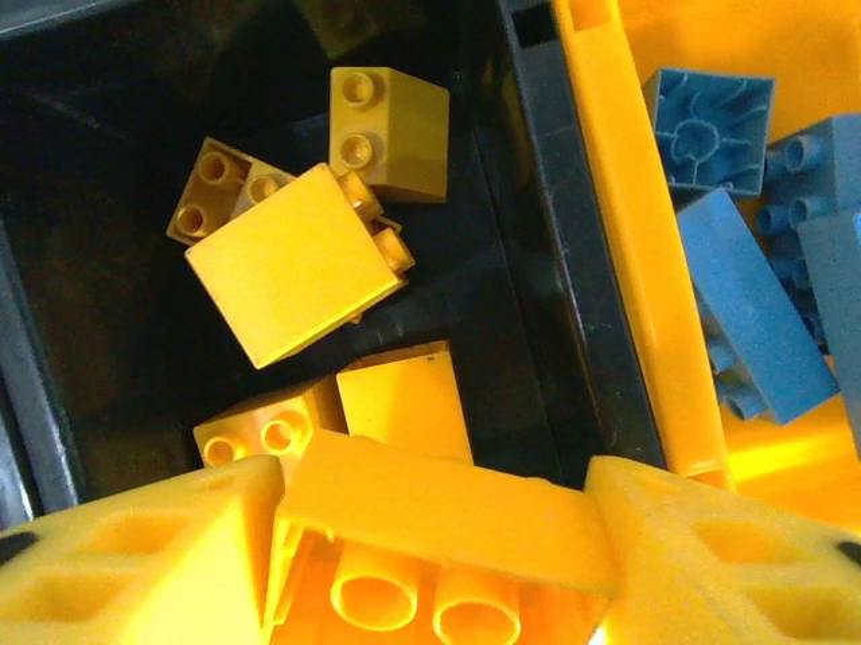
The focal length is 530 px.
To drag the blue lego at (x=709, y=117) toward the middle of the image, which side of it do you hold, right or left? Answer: Left
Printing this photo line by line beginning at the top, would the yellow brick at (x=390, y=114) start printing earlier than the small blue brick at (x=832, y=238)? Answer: Yes
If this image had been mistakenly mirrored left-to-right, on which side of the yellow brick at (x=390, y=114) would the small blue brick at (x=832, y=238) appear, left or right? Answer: Left
